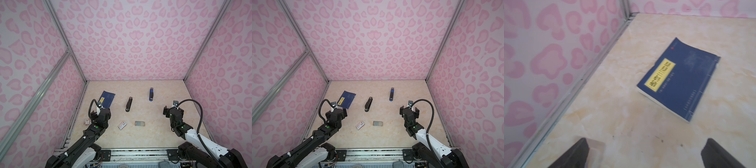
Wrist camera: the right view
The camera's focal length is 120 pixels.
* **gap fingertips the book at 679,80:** 21 cm
